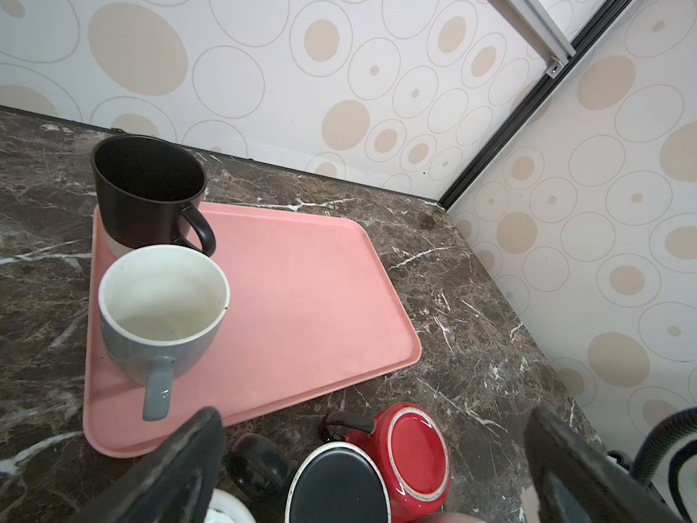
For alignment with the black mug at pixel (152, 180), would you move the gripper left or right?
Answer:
left
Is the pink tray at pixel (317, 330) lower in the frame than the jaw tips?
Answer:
No.
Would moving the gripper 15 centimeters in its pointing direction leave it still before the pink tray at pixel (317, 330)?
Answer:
yes
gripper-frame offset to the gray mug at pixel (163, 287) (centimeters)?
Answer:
The fingertips will meet the gray mug at pixel (163, 287) after a gripper-frame move of 18.1 centimeters to the left, 5.6 centimeters down and 15.9 centimeters forward.
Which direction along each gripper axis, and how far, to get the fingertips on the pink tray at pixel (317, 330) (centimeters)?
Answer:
Shift 7.1 centimeters to the left, 17.4 centimeters down and 24.6 centimeters forward.
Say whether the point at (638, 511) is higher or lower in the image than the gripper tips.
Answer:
The point at (638, 511) is lower in the image.
